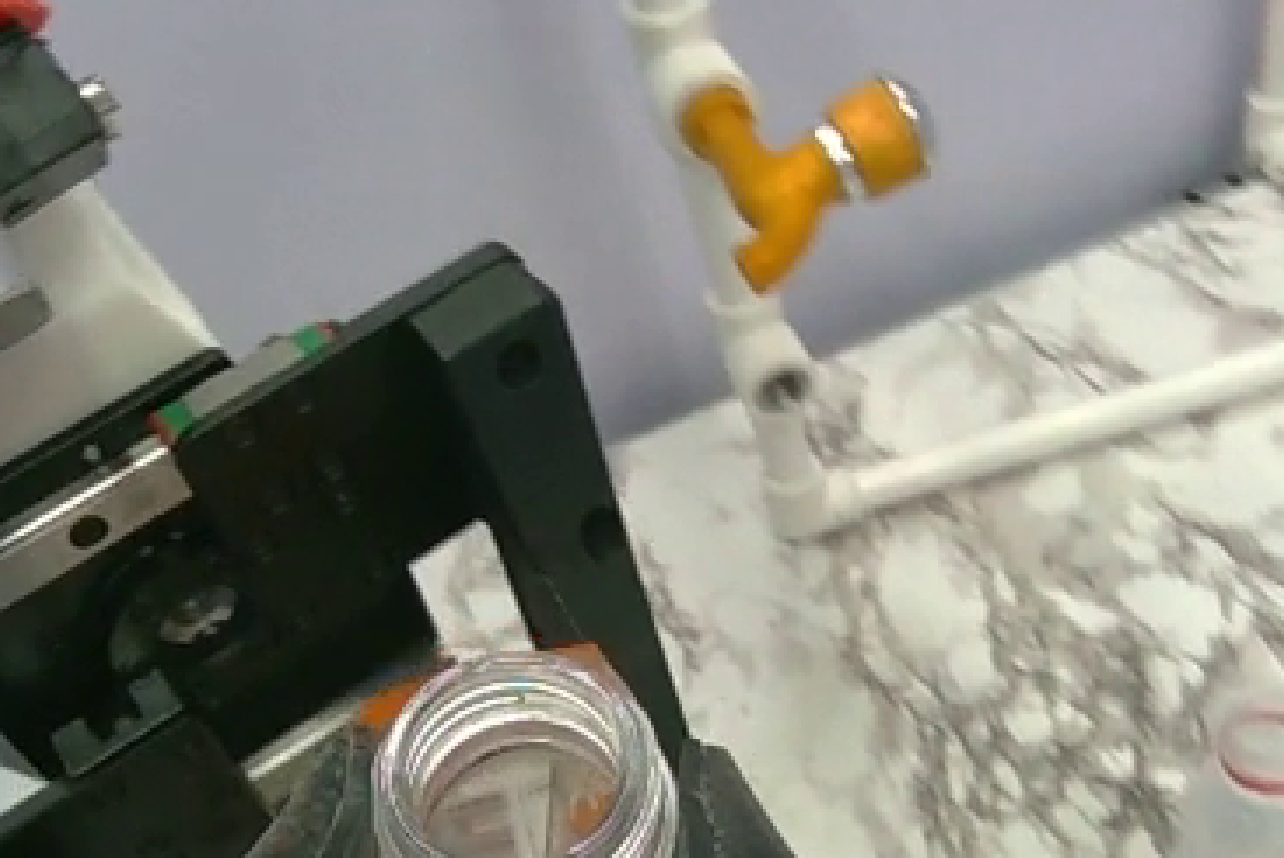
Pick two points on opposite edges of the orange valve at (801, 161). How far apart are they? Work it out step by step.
True span ≈ 7.1 cm
Endpoints: (733, 191), (922, 108)
Span in the image = √((922 − 733)² + (191 − 108)²) = 206 px
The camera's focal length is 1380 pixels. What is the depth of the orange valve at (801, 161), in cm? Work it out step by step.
Distance = focal length × true span / span in the image = 1380 × 7.1 / 206 = 47.6 cm
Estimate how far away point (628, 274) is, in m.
0.813
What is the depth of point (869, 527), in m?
0.767
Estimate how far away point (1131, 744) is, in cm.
64.5
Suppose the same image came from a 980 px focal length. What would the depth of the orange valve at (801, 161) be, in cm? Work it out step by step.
Distance = focal length × true span / span in the image = 980 × 7.1 / 206 = 33.8 cm
